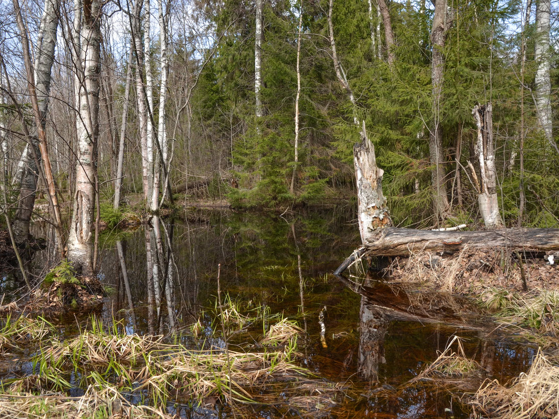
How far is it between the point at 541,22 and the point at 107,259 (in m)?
11.6

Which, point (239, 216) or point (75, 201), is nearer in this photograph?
point (75, 201)

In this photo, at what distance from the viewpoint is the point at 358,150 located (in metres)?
7.40

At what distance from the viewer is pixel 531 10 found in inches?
416

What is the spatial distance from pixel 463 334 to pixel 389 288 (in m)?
2.07

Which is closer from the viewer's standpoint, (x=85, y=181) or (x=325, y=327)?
(x=325, y=327)

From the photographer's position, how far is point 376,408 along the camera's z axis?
9.39 ft

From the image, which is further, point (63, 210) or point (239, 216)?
point (239, 216)

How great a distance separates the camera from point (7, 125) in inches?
263

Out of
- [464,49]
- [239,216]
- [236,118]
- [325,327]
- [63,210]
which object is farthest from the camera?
[236,118]

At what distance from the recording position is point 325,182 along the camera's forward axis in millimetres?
16882

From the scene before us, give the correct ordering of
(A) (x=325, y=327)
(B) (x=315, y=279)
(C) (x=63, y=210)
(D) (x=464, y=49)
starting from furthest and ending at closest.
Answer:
1. (C) (x=63, y=210)
2. (D) (x=464, y=49)
3. (B) (x=315, y=279)
4. (A) (x=325, y=327)

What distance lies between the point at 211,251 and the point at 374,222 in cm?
429

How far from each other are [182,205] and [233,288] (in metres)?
12.4

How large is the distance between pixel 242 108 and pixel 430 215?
1189 cm

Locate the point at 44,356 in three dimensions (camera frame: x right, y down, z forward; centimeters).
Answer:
(-219, 137, 341)

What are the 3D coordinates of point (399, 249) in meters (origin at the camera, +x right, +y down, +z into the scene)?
(2.18, 0.72, 6.72)

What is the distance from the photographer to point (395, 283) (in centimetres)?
652

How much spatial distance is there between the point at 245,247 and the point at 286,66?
1062 centimetres

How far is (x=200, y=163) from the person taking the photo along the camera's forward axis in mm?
22077

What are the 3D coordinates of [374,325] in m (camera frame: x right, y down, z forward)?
(1.19, 1.45, 4.61)

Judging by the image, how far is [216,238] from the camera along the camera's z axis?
11.3 metres

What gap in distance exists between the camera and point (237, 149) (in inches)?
655
